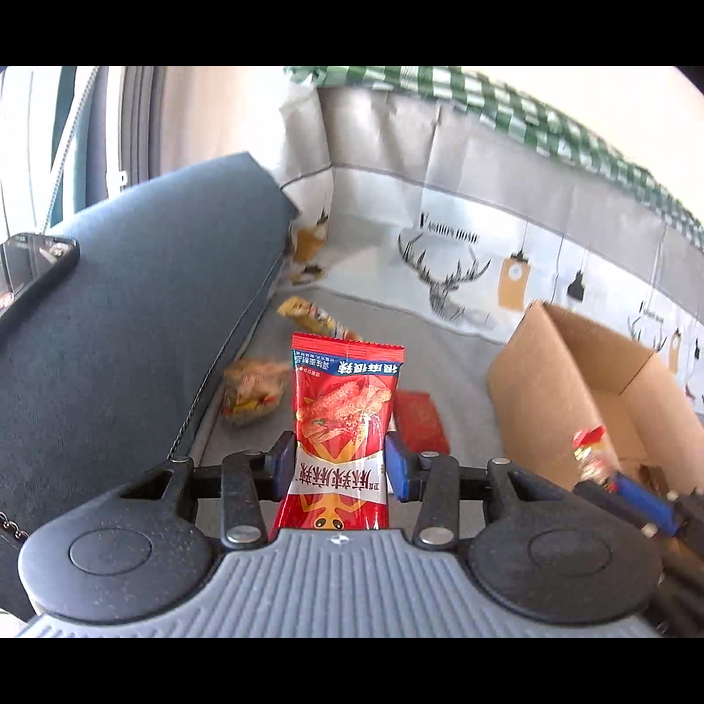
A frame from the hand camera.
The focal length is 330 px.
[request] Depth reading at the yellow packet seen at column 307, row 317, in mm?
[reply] 370 millimeters
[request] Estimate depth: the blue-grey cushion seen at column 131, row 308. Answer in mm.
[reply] 167 millimeters
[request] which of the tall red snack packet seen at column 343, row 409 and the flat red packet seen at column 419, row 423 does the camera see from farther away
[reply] the flat red packet
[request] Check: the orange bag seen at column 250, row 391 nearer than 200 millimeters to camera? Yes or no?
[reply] no
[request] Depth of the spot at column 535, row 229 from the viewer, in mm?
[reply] 534 millimeters
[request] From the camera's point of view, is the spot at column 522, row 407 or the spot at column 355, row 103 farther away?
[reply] the spot at column 355, row 103
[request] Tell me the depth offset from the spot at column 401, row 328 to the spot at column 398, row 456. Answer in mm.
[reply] -331 millimeters
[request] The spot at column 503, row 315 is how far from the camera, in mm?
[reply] 546 millimeters
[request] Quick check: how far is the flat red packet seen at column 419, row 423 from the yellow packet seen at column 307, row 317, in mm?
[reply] 170 millimeters
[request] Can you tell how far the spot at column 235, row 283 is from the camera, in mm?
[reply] 303 millimeters
